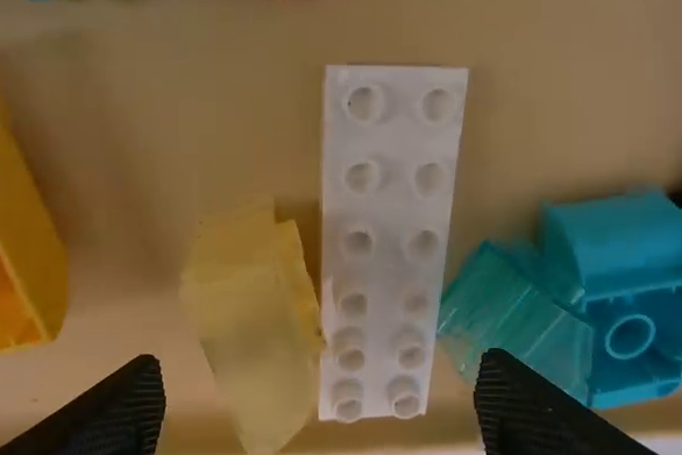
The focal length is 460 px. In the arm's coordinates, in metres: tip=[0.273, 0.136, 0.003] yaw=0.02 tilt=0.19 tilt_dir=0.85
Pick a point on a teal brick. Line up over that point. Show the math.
Teal brick: pixel (619, 239)
Where the gripper would land: (308, 315)
Offset right in the image ≈ 0.077 m
Offset up in the image ≈ 0.020 m
Image right, in the arm's axes = (cos(yaw), sin(yaw)) = (cos(0.02), sin(0.02)) = (1.000, 0.020)
Image up, in the arm's axes = (-sin(yaw), cos(yaw)) = (-0.020, 1.000)
Move = offset right · image right + offset up · image up = 0.077 · (1.000, 0.020) + 0.020 · (-0.020, 1.000) = (0.077, 0.022) m
Goal = tip + move = (0.273, 0.136) + (0.077, 0.022) = (0.350, 0.158) m
Distance to move = √(0.077² + 0.022²) = 0.080 m
Lined up before the move (within 0.02 m)? 0.080 ≥ 0.02, so no
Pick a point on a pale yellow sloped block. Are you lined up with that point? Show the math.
Pale yellow sloped block: pixel (250, 333)
Where the gripper would land: (308, 315)
Offset right in the image ≈ -0.014 m
Offset up in the image ≈ 0.014 m, ignoring height (the point only appears below the landing spot because of the viewpoint)
Image right, in the arm's axes = (cos(yaw), sin(yaw)) = (cos(0.02), sin(0.02)) = (1.000, 0.020)
Image up, in the arm's axes = (-sin(yaw), cos(yaw)) = (-0.020, 1.000)
Move = offset right · image right + offset up · image up = -0.014 · (1.000, 0.020) + 0.014 · (-0.020, 1.000) = (-0.014, 0.014) m
Goal = tip + move = (0.273, 0.136) + (-0.014, 0.014) = (0.259, 0.150) m
Distance to move = √((-0.014)² + 0.014²) = 0.01980 m
Lined up (within 0.02 m)? 0.01980 < 0.02, so yes
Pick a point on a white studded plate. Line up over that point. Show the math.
White studded plate: pixel (384, 233)
Where the gripper would land: (308, 315)
Offset right in the image ≈ 0.019 m
Offset up in the image ≈ 0.023 m
Image right, in the arm's axes = (cos(yaw), sin(yaw)) = (cos(0.02), sin(0.02)) = (1.000, 0.020)
Image up, in the arm's axes = (-sin(yaw), cos(yaw)) = (-0.020, 1.000)
Move = offset right · image right + offset up · image up = 0.019 · (1.000, 0.020) + 0.023 · (-0.020, 1.000) = (0.019, 0.023) m
Goal = tip + move = (0.273, 0.136) + (0.019, 0.023) = (0.292, 0.159) m
Distance to move = √(0.019² + 0.023²) = 0.030 m
Lined up before the move (within 0.02 m)? 0.030 ≥ 0.02, so no
